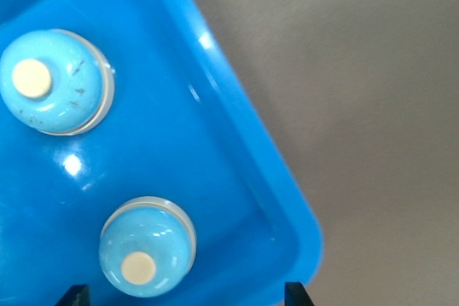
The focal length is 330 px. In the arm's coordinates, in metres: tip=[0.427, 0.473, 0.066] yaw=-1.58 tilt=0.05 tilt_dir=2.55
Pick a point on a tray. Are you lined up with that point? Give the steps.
Tray: at (20, 193)
Where the gripper would land: (193, 249)
Gap right in the picture: about -0.118 m
Gap up in the picture: about 0.035 m
Picture right, in the arm's axes = (cos(yaw), sin(yaw)) = (cos(-1.58), sin(-1.58)) = (-0.009, -1.000)
Picture up, in the arm's axes = (-sin(yaw), cos(yaw)) = (1.000, -0.009)
Move = gap right * picture right + gap up * picture up = -0.118 * (-0.009, -1.000) + 0.035 * (1.000, -0.009) = (0.036, 0.118) m
Goal = tip + move = (0.427, 0.473) + (0.036, 0.118) = (0.463, 0.591) m
Distance to move = sqrt(0.036^2 + 0.118^2) = 0.123 m
Lined up (within 0.02 m)? 0.123 >= 0.02, so no
